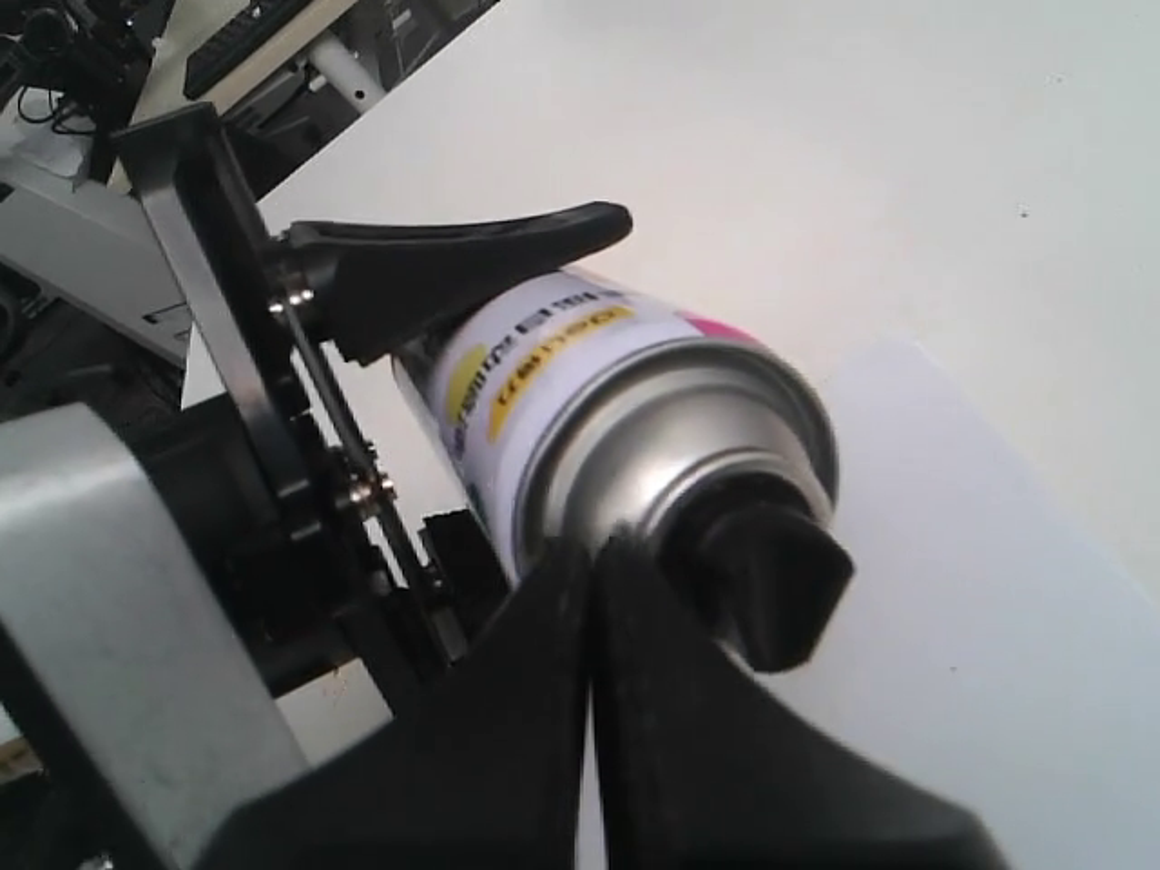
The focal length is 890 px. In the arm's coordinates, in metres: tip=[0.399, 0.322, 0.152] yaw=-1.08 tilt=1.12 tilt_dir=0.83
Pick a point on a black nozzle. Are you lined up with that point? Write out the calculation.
Black nozzle: pixel (771, 568)
Where the gripper would land if lowered straight down: (945, 868)
Gap right in the picture ≈ 0.025 m, after correcting for the viewing angle (in raw pixels, the point is left of the landing spot)
Gap up in the picture ≈ 0.008 m
Picture right, in the arm's axes = (cos(yaw), sin(yaw)) = (cos(-1.08), sin(-1.08)) = (0.471, -0.882)
Picture up, in the arm's axes = (-sin(yaw), cos(yaw)) = (0.882, 0.471)
Move = gap right × picture right + gap up × picture up = 0.025 × (0.471, -0.882) + 0.008 × (0.882, 0.471) = (0.019, -0.018) m
Target = tip + move = (0.399, 0.322) + (0.019, -0.018) = (0.418, 0.304) m
Length of the move = √(0.019² + (-0.018)²) = 0.026 m
Lined up (within 0.02 m)? 0.026 ≥ 0.02, so no
